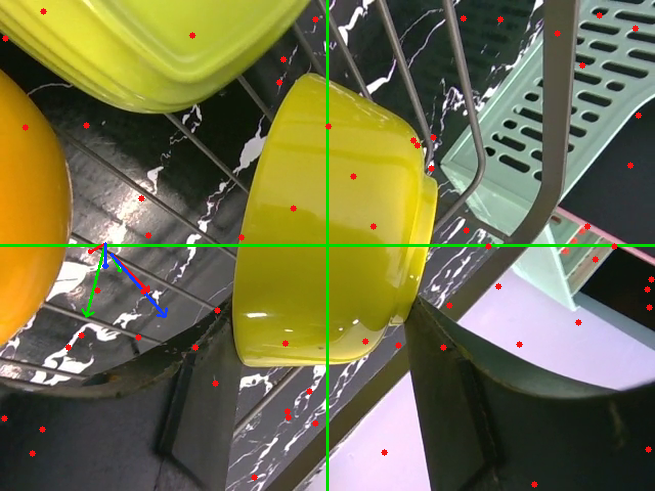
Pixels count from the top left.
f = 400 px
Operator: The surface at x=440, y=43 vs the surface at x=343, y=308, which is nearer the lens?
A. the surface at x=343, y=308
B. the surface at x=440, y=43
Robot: A
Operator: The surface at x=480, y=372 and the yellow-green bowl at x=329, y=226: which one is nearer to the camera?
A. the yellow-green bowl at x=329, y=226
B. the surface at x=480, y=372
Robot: B
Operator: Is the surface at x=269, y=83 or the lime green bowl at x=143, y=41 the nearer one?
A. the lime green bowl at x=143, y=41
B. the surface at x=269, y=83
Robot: A
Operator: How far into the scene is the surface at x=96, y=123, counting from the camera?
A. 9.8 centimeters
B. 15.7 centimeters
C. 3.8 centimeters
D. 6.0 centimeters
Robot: B
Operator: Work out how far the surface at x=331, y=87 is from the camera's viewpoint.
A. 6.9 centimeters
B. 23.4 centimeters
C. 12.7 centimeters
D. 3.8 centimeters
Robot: C
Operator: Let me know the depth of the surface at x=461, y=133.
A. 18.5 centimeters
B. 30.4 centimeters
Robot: B
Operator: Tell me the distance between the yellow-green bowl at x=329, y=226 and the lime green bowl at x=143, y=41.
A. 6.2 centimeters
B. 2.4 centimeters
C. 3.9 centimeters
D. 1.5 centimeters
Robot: A
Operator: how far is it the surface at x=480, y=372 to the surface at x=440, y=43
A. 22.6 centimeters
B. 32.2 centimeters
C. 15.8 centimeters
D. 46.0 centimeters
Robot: A
